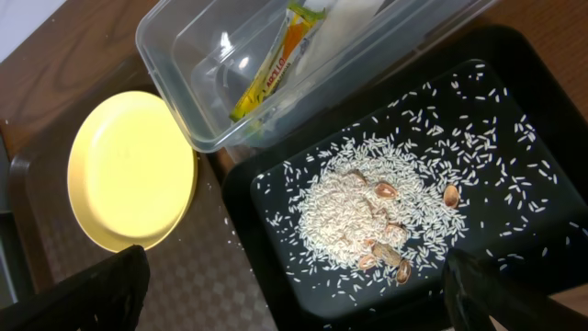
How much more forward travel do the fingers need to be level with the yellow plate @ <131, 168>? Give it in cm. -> 24.9 centimeters
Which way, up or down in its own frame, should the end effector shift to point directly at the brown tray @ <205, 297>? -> down
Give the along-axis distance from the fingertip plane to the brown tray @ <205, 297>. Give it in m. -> 0.157 meters
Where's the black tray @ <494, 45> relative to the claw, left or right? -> right
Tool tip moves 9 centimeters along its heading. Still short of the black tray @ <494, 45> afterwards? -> yes
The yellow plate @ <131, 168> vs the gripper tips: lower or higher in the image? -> higher
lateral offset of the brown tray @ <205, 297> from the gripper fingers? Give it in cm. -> 9.3 centimeters left
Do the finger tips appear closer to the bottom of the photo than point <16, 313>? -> no
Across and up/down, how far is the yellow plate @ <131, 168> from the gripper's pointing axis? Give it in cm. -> 19.4 centimeters left; 8.2 centimeters down
